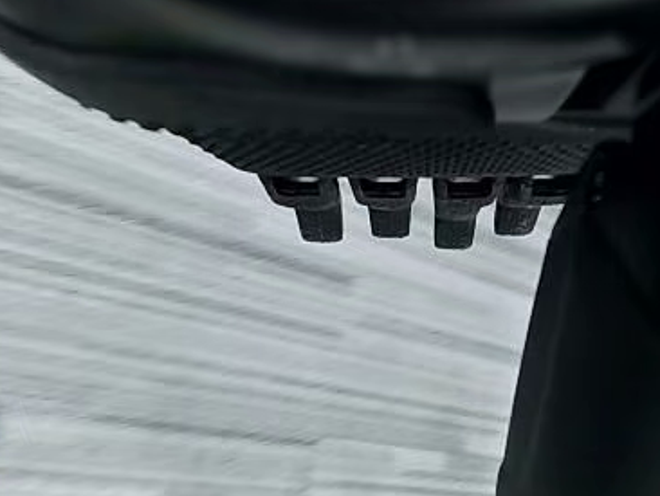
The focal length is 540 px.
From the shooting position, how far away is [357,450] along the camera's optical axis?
661 millimetres

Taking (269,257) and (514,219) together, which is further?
(269,257)

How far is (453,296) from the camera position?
760 millimetres

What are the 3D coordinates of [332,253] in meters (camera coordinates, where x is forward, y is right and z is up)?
(0.694, 0.005, -0.007)

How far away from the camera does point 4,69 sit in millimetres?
592

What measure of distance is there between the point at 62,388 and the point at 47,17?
1.875ft

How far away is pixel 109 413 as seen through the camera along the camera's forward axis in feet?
1.85

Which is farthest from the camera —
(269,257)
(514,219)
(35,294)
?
(269,257)

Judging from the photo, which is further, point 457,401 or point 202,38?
point 457,401

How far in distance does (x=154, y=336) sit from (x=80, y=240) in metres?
0.11

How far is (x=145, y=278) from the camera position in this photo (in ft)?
1.97

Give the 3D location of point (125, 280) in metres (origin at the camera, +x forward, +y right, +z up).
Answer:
(0.592, -0.204, -0.036)

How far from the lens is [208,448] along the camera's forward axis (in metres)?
0.59

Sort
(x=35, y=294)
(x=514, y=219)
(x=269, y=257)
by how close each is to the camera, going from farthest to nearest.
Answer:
(x=269, y=257) → (x=35, y=294) → (x=514, y=219)

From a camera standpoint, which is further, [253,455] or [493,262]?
[493,262]

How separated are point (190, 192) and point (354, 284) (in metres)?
0.22

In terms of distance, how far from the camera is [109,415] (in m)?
0.56

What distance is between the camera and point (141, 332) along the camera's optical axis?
589 mm

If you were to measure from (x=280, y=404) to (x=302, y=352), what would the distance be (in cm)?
6.7

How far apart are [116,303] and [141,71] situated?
568mm

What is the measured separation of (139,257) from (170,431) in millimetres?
185

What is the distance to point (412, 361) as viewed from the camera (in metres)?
0.71

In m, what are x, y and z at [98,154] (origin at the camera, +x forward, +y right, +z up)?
(0.607, -0.226, 0.090)
